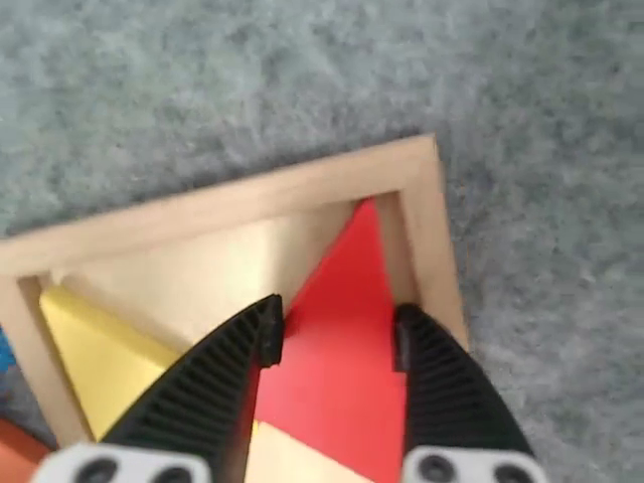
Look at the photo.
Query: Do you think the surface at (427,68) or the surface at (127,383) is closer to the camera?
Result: The surface at (427,68).
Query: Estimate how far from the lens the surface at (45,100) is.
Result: 0.113 m.
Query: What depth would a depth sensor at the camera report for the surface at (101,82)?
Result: 0.112 m.
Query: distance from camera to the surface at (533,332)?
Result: 0.127 m.
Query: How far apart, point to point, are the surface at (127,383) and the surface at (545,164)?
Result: 0.127 m.
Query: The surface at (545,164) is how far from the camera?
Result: 0.113 m.
